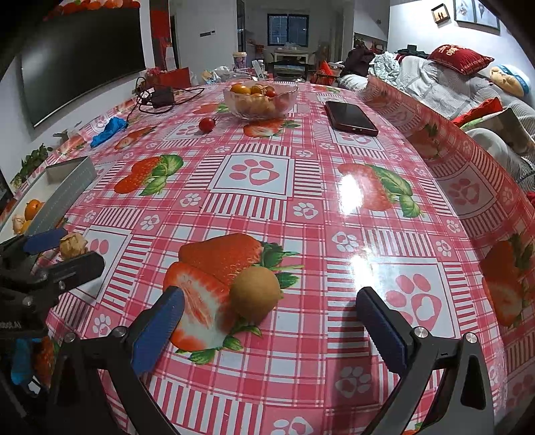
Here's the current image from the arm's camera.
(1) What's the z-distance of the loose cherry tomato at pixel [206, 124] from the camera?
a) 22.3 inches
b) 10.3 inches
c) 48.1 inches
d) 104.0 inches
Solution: b
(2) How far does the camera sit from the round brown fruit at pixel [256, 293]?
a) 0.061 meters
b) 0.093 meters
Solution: b
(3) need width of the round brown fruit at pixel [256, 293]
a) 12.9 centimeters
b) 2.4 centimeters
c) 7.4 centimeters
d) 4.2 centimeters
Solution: b
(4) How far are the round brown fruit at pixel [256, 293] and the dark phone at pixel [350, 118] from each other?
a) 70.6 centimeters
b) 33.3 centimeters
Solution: b
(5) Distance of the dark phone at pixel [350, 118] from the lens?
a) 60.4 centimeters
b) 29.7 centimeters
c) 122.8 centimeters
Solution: b
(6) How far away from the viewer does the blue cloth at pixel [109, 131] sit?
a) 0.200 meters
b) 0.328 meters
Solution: b
